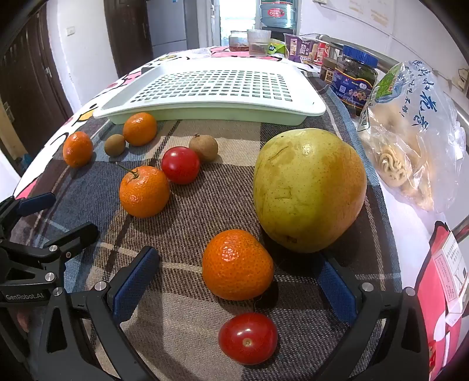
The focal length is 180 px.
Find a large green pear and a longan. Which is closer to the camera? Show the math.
Large green pear: pixel (308, 188), depth ≈ 7.4 cm
Longan: pixel (203, 148), depth ≈ 14.2 cm
Compare the depths: 7.4 < 14.2
Answer: large green pear
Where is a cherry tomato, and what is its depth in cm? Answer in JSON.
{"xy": [248, 338], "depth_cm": 5.9}
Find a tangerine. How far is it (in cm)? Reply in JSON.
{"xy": [237, 264], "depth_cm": 7.6}
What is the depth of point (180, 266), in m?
0.104
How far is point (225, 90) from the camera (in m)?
0.240
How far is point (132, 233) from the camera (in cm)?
11.6
